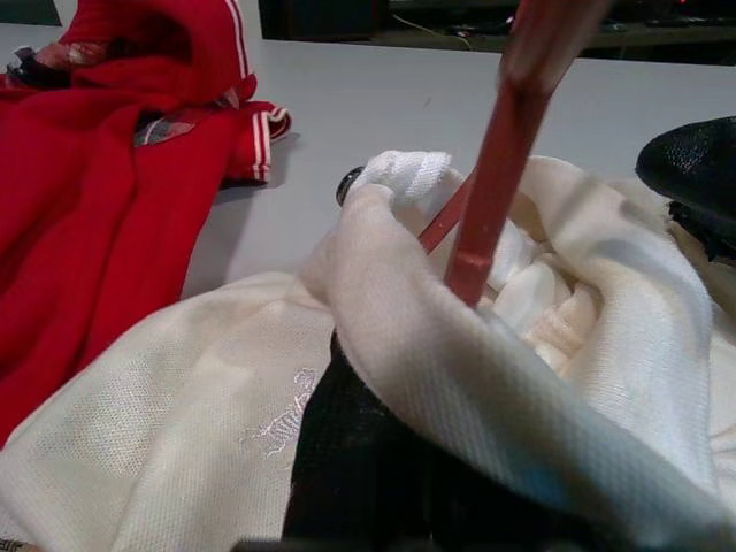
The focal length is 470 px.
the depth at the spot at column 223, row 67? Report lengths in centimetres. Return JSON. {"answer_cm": 27.2}
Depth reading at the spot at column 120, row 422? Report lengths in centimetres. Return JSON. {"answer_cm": 11.7}
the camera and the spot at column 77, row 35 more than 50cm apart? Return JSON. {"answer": false}
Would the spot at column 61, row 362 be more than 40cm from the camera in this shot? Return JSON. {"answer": false}
